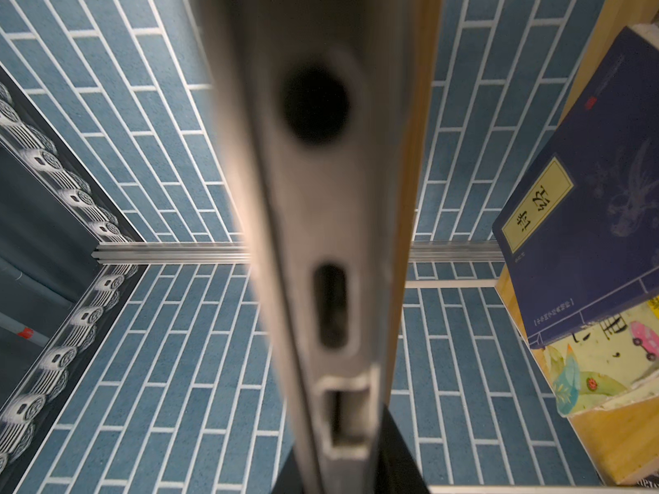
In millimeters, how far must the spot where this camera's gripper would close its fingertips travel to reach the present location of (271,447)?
401

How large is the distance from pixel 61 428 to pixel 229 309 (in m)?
0.30

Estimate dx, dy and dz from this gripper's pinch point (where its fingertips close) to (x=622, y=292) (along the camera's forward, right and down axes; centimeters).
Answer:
(7.4, 18.2, -2.7)

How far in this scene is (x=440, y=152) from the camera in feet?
1.56

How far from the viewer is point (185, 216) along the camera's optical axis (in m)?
0.62

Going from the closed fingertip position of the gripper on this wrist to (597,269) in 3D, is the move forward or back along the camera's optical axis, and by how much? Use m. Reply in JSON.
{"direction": "forward", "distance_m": 0.093}

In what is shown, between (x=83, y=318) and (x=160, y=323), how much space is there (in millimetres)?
171

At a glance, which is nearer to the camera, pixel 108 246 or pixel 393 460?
pixel 393 460

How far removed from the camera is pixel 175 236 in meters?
0.66

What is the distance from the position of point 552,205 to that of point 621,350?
0.368 ft

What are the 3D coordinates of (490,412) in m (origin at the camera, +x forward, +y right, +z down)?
(0.428, 0.258, 0.248)

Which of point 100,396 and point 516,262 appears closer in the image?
point 516,262

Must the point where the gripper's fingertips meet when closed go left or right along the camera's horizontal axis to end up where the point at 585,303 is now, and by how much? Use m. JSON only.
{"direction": "right", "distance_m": 0.184}

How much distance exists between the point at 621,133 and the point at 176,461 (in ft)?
1.99

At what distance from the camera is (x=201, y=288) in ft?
2.02

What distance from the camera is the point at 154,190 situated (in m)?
0.57

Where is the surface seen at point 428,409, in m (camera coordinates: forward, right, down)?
(0.441, 0.162, 0.248)

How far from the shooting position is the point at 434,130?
1.482 ft

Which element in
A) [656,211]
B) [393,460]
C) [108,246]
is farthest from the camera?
[108,246]

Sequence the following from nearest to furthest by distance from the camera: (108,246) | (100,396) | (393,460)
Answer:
(393,460) → (100,396) → (108,246)

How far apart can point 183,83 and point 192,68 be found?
29 millimetres

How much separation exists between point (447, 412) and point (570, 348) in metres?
0.28

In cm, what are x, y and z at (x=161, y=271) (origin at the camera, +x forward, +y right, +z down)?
(66.0, -39.0, 5.4)

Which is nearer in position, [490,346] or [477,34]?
[477,34]

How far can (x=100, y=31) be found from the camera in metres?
0.39

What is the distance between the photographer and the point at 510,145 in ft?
1.49

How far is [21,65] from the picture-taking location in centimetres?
42.0
